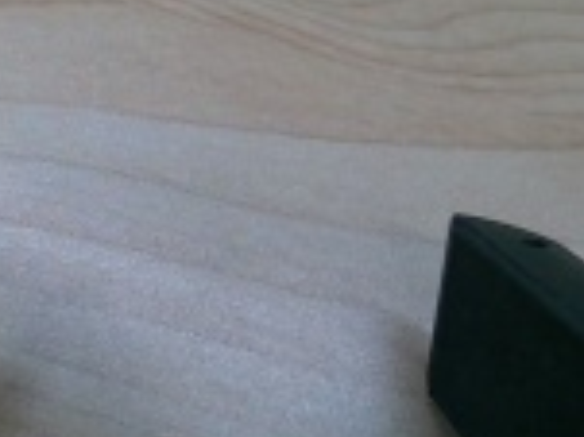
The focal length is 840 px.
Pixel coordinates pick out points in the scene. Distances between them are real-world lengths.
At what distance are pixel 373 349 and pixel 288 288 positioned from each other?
1.4 cm

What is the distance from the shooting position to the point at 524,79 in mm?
139

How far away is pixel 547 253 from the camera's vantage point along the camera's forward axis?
0.087 meters

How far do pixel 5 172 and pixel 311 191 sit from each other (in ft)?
0.147

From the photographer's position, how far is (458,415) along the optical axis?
10.5 cm

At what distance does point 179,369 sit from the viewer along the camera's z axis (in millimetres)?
108

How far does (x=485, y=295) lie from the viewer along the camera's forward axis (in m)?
0.087

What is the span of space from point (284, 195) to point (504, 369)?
0.157 ft

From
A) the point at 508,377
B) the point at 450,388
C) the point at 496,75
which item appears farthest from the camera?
the point at 496,75

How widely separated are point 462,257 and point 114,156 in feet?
0.183

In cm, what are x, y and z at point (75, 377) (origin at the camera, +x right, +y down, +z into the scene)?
(-2.8, 2.1, 10.5)

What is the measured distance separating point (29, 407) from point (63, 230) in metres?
0.026

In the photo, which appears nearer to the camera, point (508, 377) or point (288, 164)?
point (508, 377)

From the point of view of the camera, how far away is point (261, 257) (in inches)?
4.62

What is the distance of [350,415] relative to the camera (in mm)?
107

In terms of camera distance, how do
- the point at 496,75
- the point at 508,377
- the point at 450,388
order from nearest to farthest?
the point at 508,377 → the point at 450,388 → the point at 496,75

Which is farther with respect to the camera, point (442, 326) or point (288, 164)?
point (288, 164)

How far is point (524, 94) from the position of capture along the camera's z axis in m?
0.137

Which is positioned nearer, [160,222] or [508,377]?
[508,377]

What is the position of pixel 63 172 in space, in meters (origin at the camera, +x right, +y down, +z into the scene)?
(-0.034, -0.007, 0.121)

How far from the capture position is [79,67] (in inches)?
5.15

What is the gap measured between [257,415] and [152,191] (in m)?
0.036

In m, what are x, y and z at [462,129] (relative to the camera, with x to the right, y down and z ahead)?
(0.024, -0.013, 0.132)
